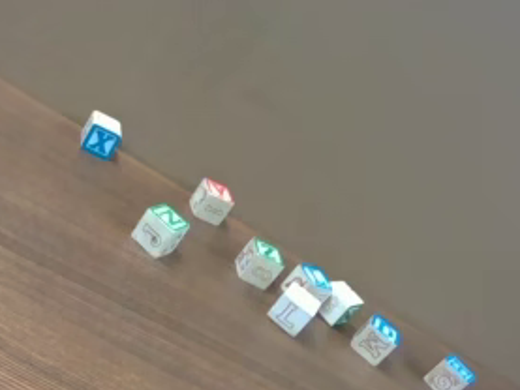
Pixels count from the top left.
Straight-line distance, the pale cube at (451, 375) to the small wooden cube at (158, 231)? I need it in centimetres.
31.8 cm
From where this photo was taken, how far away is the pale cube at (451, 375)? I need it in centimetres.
57.5 cm
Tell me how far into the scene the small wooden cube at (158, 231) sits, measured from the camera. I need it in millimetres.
486 mm
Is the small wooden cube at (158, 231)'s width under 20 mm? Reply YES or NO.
NO
